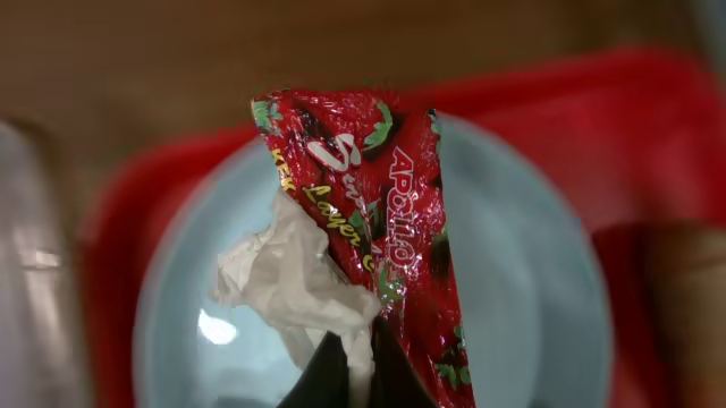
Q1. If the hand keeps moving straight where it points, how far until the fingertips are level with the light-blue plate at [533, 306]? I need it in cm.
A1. Moving straight along its axis, the tool tip reaches the level of the light-blue plate at [533, 306] after 6.0 centimeters.

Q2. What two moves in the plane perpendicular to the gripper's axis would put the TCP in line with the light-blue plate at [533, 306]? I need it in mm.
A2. In the gripper frame, pointing the fingers straight at the light-blue plate at [533, 306] calls for a shift of 78 millimeters right and 43 millimeters down.

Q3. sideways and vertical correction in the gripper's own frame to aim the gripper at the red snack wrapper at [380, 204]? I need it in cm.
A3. Aligning the claw with the red snack wrapper at [380, 204] in the gripper's own frame takes 0.5 centimeters right and 3.1 centimeters up.

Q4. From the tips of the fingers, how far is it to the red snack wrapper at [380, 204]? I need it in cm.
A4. Measured at the fingertips, my distance to the red snack wrapper at [380, 204] is 3.4 centimeters.

